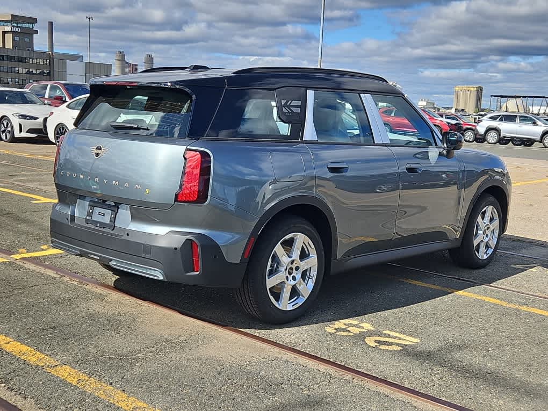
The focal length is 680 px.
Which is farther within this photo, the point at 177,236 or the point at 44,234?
the point at 44,234

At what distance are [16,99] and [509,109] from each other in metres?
49.3

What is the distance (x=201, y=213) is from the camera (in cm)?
417

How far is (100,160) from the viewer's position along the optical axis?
179 inches

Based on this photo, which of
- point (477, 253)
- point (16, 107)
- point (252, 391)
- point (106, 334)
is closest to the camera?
point (252, 391)

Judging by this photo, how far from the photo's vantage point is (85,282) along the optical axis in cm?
545

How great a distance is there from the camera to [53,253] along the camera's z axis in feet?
20.9

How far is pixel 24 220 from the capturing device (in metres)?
7.87

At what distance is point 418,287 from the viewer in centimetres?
587

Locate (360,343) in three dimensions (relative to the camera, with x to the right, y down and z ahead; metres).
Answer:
(0.56, 0.89, 4.38)

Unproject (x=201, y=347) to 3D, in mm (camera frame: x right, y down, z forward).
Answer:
(-444, 869, 4133)

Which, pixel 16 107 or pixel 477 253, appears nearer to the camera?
pixel 477 253

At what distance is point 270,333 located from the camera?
14.8 feet

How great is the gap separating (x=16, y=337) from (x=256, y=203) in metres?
1.69

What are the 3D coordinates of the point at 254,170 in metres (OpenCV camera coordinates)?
(-0.13, -0.23, 4.34)

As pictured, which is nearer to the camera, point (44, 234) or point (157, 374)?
point (157, 374)

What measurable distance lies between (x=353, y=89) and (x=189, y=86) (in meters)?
1.50

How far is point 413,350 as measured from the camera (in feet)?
14.1

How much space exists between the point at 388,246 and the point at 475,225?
1.38 metres

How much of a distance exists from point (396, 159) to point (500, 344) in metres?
1.67

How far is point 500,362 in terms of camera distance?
415cm

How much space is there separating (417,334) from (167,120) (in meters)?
2.21

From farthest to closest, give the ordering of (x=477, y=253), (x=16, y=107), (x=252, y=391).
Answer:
(x=16, y=107) > (x=477, y=253) > (x=252, y=391)
